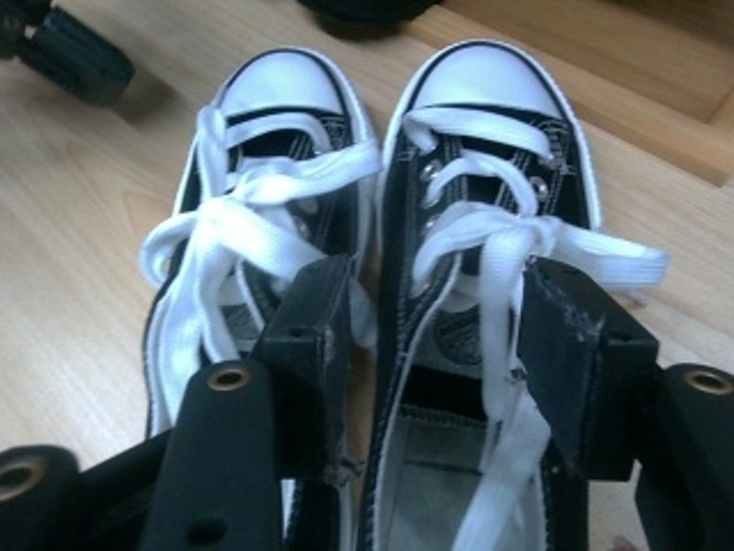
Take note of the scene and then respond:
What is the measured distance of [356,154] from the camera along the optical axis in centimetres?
16.7

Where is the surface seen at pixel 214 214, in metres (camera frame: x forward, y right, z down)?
(0.141, -0.042, -0.017)

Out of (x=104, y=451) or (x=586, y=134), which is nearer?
(x=104, y=451)

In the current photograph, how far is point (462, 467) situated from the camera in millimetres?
184

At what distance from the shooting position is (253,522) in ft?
0.157

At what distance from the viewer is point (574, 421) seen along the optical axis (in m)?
0.076

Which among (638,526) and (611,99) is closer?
(638,526)

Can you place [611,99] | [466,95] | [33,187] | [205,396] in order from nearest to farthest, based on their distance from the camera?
[205,396], [466,95], [611,99], [33,187]

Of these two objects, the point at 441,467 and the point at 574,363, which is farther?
the point at 441,467

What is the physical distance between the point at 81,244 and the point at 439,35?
0.220 metres

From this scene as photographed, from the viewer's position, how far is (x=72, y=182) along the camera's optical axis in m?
0.277

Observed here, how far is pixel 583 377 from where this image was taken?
0.073 meters

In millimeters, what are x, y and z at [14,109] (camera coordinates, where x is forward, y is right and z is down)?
(311, -215, -102)

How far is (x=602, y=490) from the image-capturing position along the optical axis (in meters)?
0.175

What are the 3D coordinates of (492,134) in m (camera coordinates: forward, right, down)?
(0.179, 0.045, -0.051)

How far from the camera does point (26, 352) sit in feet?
0.766

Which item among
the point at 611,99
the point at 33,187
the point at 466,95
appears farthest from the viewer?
the point at 33,187

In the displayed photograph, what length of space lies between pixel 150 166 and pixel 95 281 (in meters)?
0.069

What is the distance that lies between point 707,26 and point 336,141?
0.212 metres

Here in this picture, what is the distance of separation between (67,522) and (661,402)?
0.240ft

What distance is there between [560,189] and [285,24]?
21.5 cm

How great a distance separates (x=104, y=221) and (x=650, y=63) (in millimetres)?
292

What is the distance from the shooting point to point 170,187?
10.44 inches
